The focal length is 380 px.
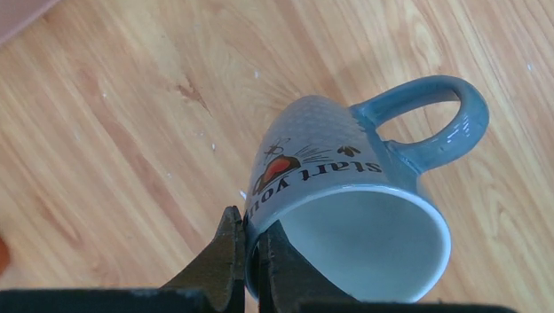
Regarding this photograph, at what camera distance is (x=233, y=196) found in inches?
10.06

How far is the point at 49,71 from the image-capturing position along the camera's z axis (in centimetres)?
25.7

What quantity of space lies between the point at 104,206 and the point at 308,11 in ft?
0.653

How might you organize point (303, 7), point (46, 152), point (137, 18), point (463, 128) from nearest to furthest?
point (463, 128)
point (303, 7)
point (137, 18)
point (46, 152)

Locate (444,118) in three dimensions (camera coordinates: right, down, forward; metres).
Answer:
(0.091, -0.021, 0.216)

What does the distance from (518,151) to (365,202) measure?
11.3cm

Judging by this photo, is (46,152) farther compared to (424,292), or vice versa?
(46,152)

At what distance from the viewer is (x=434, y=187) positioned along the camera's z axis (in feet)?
0.745

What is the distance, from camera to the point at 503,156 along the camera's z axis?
215mm

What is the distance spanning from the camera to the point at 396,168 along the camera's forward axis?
0.124m

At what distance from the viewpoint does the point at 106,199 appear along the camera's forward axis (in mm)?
278

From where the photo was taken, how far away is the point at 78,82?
255 millimetres

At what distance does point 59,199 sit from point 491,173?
0.297 m

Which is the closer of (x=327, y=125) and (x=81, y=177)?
(x=327, y=125)

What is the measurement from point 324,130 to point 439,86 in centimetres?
4.5

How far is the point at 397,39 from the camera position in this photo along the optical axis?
20.9 cm

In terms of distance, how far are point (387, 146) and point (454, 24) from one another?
106mm

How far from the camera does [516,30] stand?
0.647ft

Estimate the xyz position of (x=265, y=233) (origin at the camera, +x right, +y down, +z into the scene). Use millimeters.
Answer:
(-4, 23, 115)

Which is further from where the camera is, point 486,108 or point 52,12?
point 52,12

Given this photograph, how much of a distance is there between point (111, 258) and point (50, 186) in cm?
7.3

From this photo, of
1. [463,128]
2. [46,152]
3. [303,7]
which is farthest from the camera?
[46,152]

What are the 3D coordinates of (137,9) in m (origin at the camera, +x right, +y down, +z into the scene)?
(-0.086, -0.090, 0.233)
